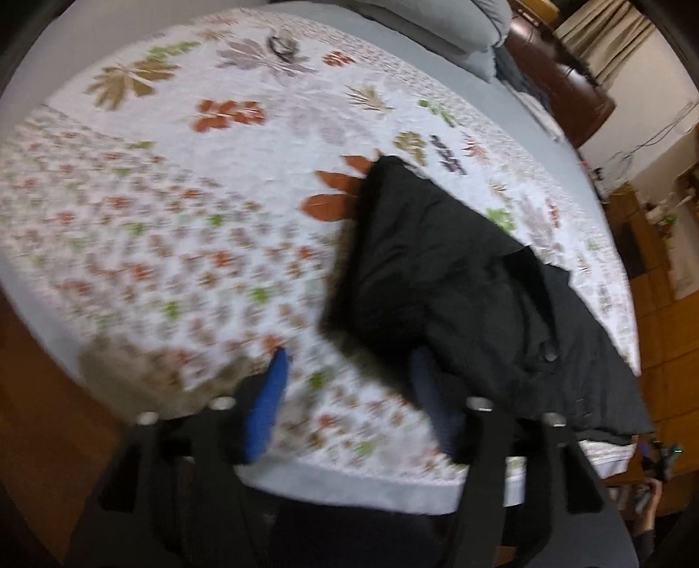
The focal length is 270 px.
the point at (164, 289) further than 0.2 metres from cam No
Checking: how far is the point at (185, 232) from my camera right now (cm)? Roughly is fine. Depth: 15 centimetres.
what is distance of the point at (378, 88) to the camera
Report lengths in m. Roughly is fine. 0.37 metres.
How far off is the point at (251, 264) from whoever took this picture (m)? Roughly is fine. It's roughly 0.17 metres from the lens.
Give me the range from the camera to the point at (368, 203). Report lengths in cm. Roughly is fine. Around 19 centimetres.
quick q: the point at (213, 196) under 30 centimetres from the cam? Yes
